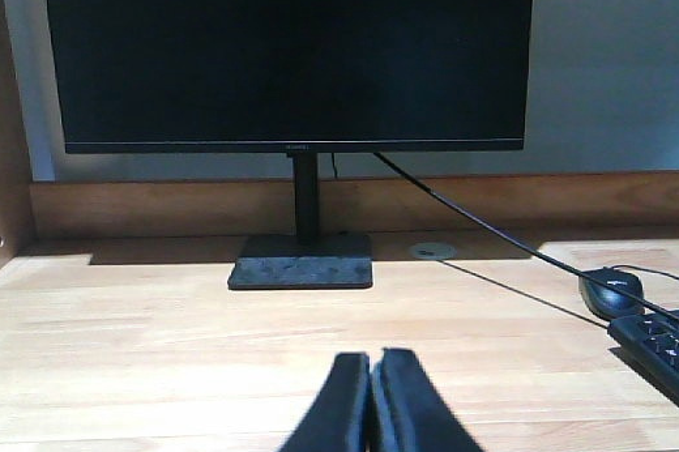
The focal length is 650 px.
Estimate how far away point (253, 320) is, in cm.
71.0
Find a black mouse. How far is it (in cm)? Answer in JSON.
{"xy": [611, 293], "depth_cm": 68.5}
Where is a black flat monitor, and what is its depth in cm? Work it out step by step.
Location: (287, 43)
Opposite edges: (60, 116), (524, 116)
Size in the image = 524 − 60 = 464 px
Actual size ≈ 54.2 cm
Depth = focal length × actual size / size in the image = 650 × 54.2 / 464 = 75.9 cm
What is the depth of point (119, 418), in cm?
54.1
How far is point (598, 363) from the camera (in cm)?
60.3
